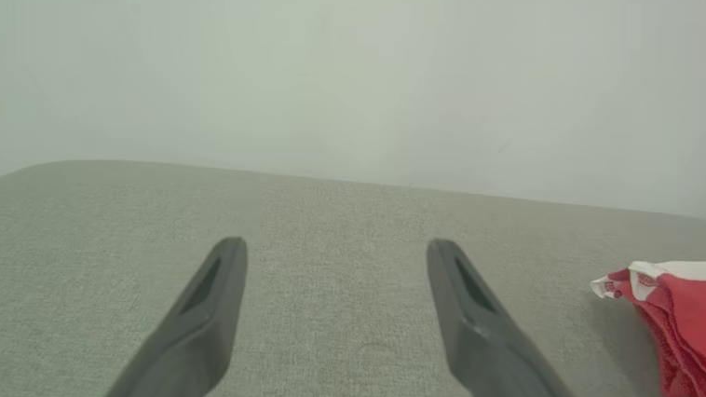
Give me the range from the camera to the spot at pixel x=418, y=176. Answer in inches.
26.4 inches
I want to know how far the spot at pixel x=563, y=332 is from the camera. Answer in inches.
11.2 inches
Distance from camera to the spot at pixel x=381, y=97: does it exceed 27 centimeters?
yes
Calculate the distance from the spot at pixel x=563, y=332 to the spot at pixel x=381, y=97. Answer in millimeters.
414 millimeters
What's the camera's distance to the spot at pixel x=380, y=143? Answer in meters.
0.648 meters
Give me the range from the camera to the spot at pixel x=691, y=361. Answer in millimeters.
228 millimeters
